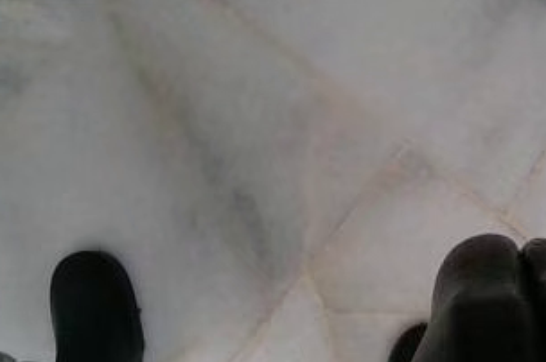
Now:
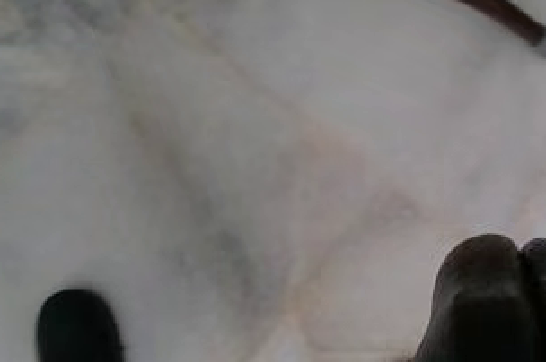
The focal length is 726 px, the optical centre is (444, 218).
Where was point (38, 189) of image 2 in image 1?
[45, 148]
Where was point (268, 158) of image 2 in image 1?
[280, 116]
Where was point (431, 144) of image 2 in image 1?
[448, 101]
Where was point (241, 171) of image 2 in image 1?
[253, 129]
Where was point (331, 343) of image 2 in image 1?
[347, 304]
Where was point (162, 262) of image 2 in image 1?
[174, 223]
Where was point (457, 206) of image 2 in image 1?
[474, 165]
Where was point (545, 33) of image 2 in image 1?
out of view
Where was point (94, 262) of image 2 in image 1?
[105, 223]
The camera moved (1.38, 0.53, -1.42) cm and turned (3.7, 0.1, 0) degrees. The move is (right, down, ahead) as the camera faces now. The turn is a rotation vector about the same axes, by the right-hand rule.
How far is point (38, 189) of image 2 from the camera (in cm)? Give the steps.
In image 1: (45, 148)
Lens distortion: small
Corrected for the turn = (45, 148) rotated by (-3.7, -0.1, 0) degrees = (45, 195)
Parallax in x = 45 - 38 = 7 px, too small to triangulate
Depth by eye ≈ 66.1 cm
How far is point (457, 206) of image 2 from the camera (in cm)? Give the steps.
In image 1: (474, 165)
Lens distortion: small
Corrected for the turn = (474, 165) rotated by (-3.7, -0.1, 0) degrees = (473, 212)
Parallax in x = 473 - 457 = 16 px
Pixels from centre = 473 - 444 = 29 px
Depth = (focal length * move right - pixels from centre * move ahead) / parallax = (726 * 1.38 - 29 * (-1.42)) / 16 = (1001.88 - (-41.18)) / 16 = 1043.06 / 16 = 65.2 cm
